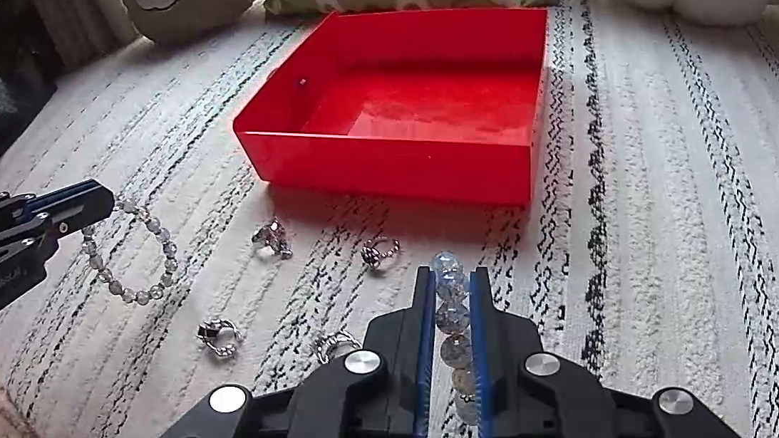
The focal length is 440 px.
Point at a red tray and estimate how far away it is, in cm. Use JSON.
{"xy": [396, 164], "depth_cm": 25.6}
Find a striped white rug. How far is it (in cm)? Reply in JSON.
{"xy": [738, 226], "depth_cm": 22.4}
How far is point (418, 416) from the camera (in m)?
0.07
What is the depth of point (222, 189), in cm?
31.6
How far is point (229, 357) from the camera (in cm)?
20.9
